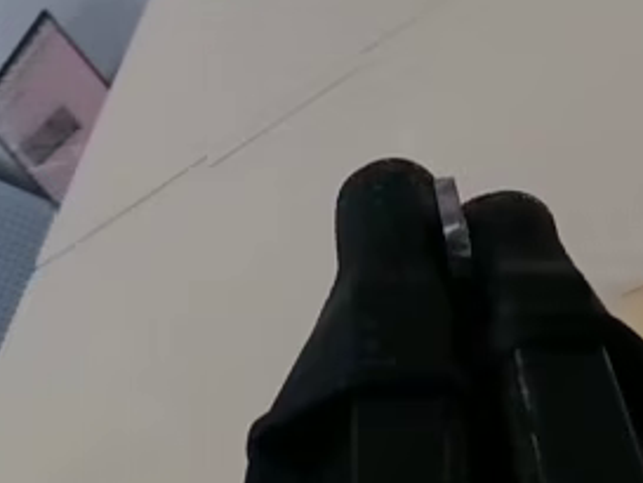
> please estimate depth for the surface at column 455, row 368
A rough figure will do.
67 mm
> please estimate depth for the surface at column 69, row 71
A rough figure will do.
1102 mm
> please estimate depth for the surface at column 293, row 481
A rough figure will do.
66 mm
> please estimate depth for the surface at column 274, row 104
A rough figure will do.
410 mm
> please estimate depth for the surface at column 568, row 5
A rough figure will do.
241 mm
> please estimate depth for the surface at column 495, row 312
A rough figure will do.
74 mm
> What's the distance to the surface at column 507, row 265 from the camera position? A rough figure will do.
80 mm
